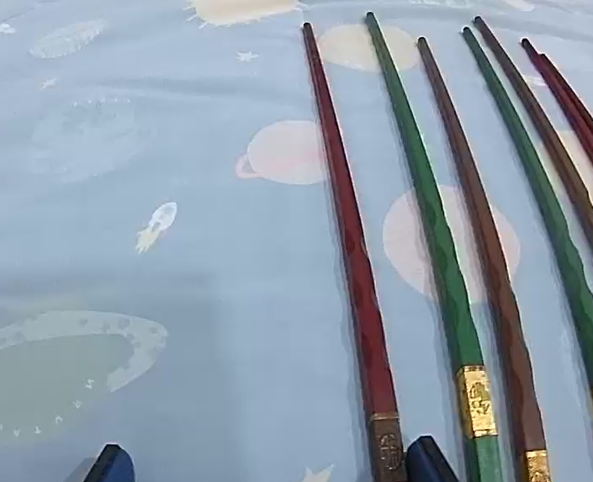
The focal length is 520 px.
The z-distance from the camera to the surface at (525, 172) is 19cm.
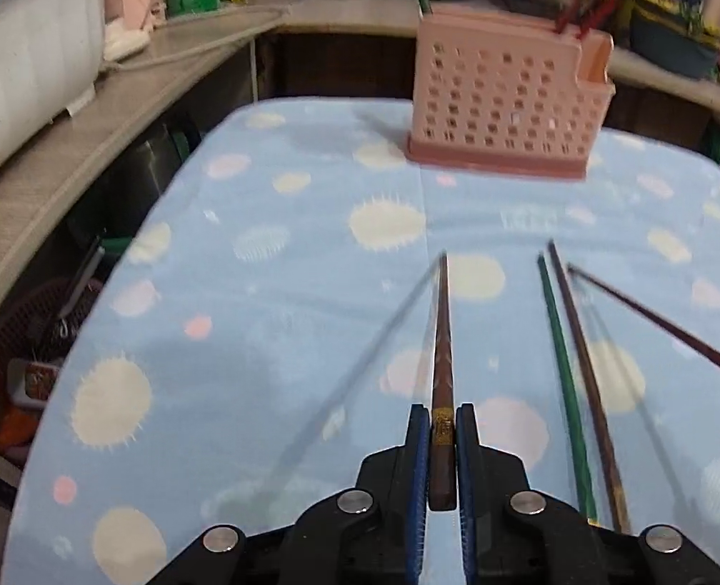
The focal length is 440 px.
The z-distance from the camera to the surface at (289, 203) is 37cm.
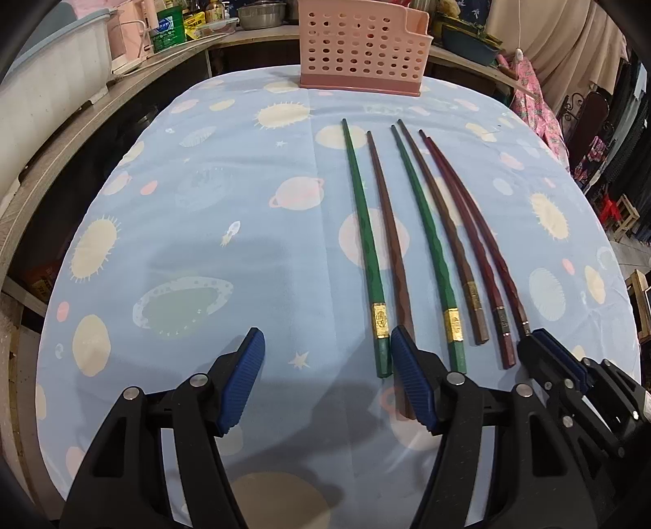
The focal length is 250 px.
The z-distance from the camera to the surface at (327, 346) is 13cm.
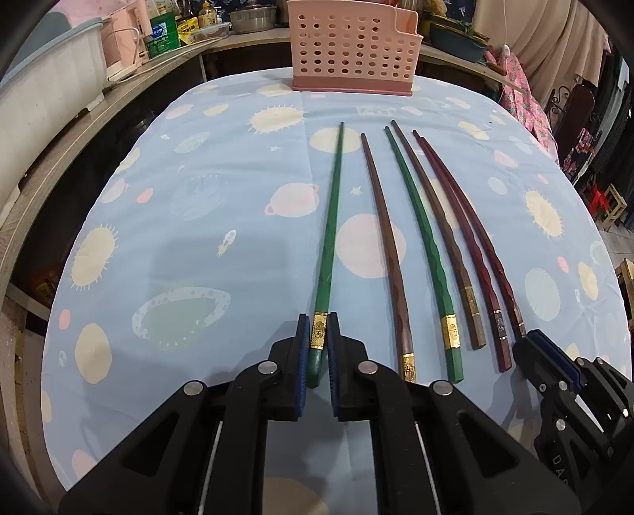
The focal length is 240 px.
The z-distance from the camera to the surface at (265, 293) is 14cm.
